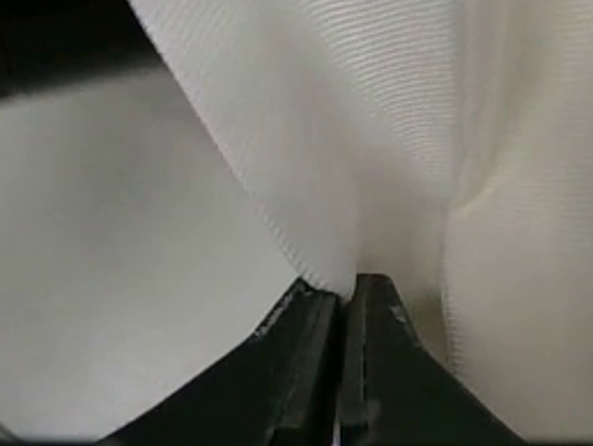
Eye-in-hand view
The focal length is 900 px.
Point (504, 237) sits 18.7 cm from the camera.
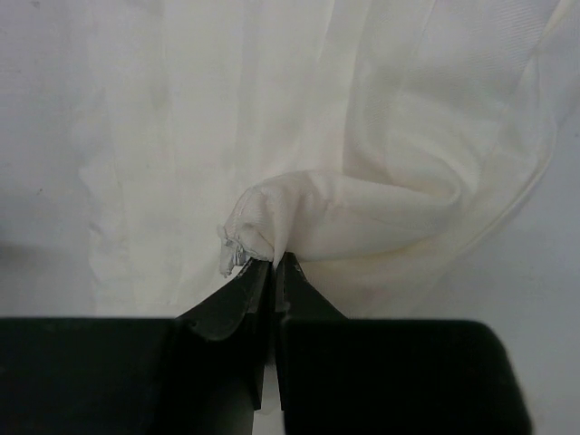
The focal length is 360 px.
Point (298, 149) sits 19.7 cm from the camera.
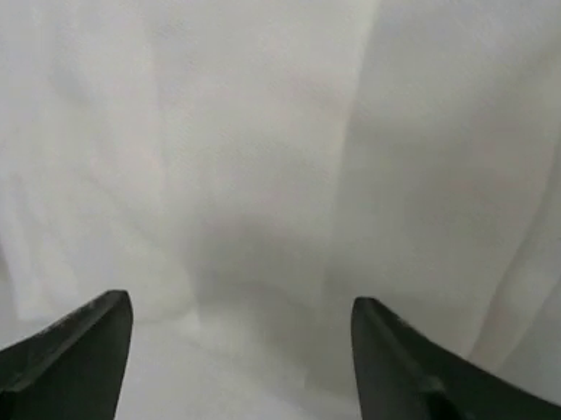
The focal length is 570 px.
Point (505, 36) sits 17.6 cm from the camera.
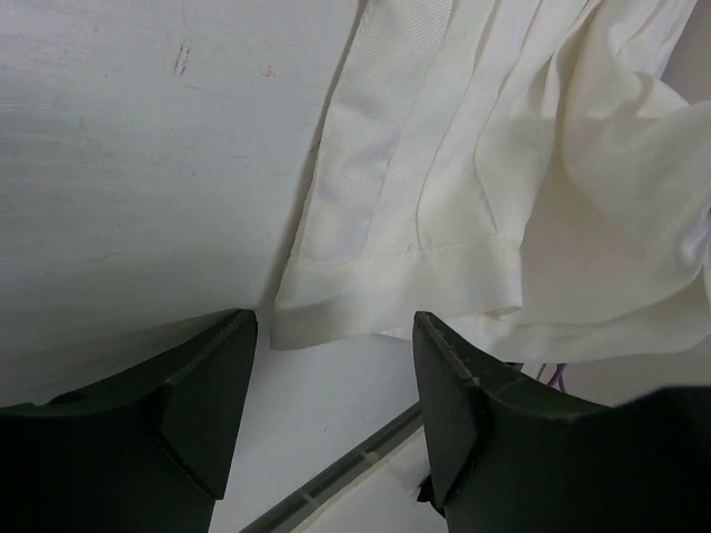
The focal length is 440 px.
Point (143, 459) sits 7.0 cm from the camera.
